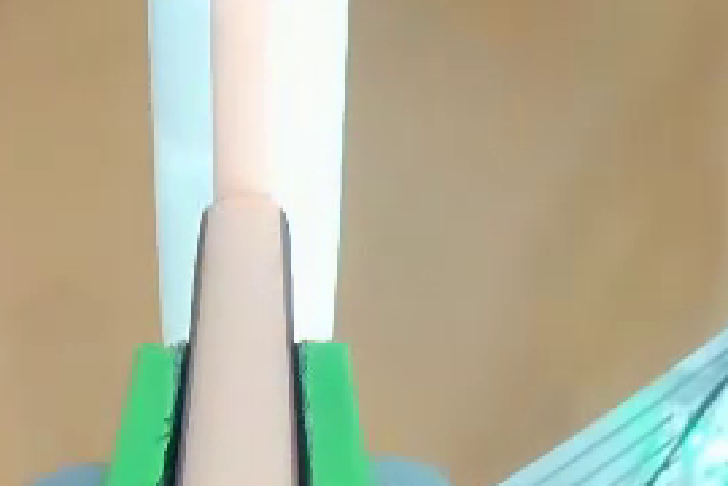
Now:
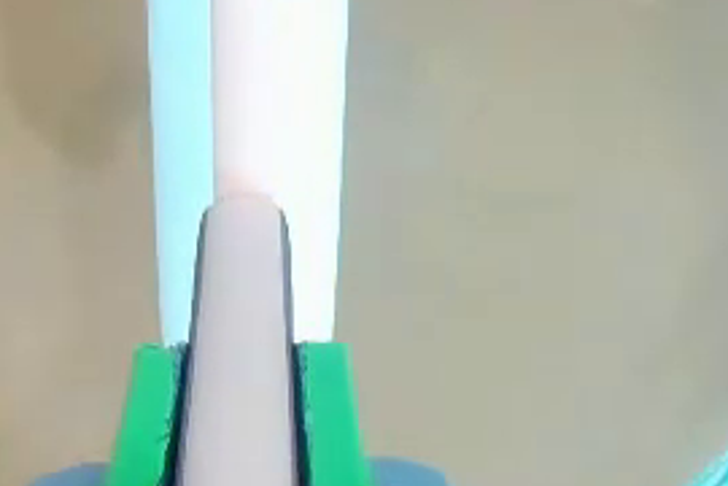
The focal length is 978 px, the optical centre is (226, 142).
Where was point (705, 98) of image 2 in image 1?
[570, 4]
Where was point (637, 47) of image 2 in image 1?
out of view
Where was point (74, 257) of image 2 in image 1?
[0, 44]
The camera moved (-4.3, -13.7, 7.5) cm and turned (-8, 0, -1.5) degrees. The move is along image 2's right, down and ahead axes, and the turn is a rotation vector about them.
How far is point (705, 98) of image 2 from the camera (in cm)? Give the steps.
In image 1: (570, 4)
Lens distortion: too large to triangulate
Depth by eye ~ 49.1 cm
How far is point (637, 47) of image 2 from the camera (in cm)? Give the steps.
In image 1: out of view, so can't triangulate
Depth by eye ~ 44.6 cm
